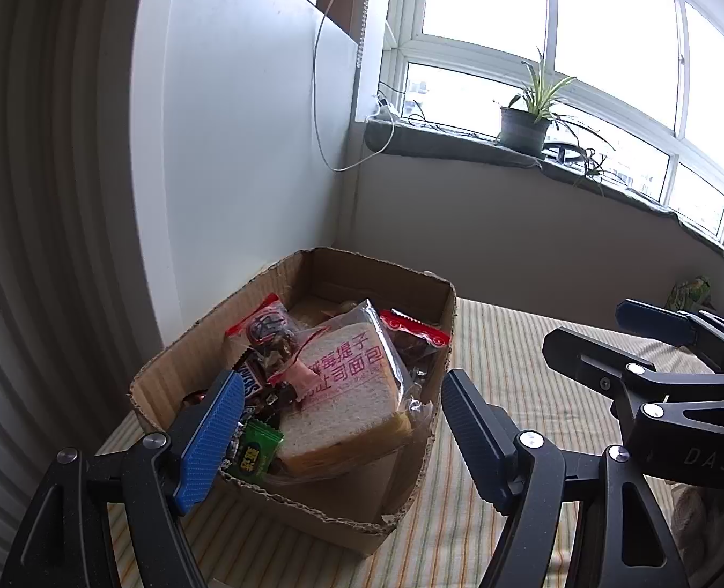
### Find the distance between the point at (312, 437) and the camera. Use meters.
0.176 m

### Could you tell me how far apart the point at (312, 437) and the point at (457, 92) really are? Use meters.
1.550 m

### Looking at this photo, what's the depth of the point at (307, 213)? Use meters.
0.598 m

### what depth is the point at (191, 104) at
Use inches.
8.4 in

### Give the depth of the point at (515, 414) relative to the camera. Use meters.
0.265 m

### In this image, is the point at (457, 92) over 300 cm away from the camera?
no

